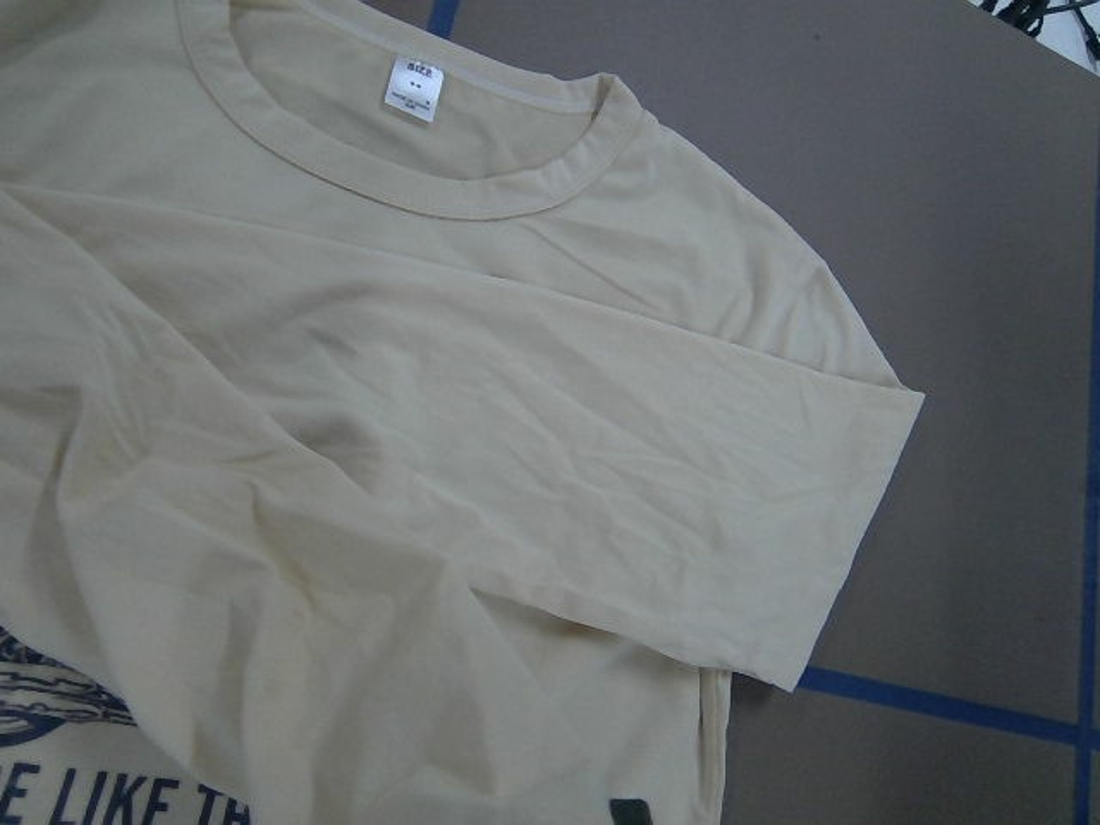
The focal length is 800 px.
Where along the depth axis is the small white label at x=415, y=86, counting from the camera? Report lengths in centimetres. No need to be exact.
33 centimetres
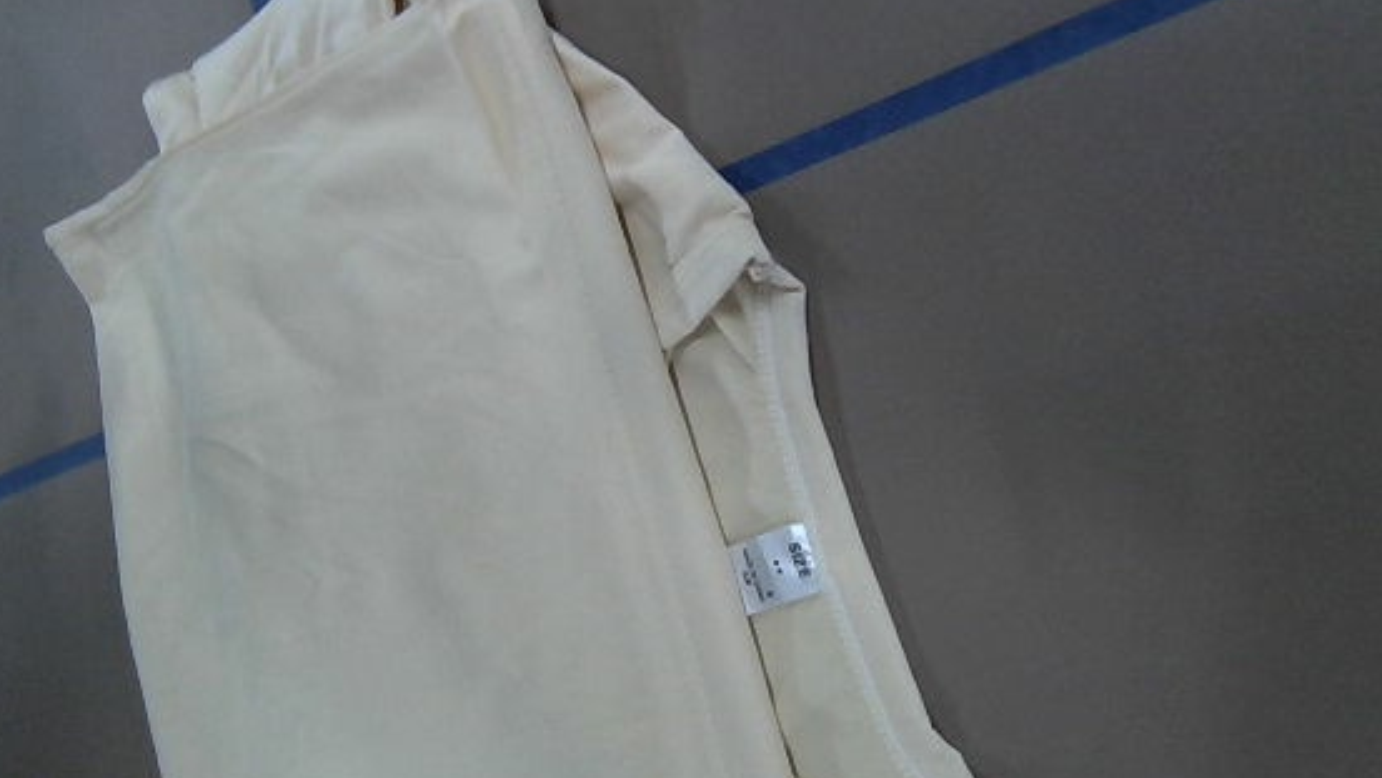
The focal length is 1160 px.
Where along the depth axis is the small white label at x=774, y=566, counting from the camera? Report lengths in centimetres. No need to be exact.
33 centimetres
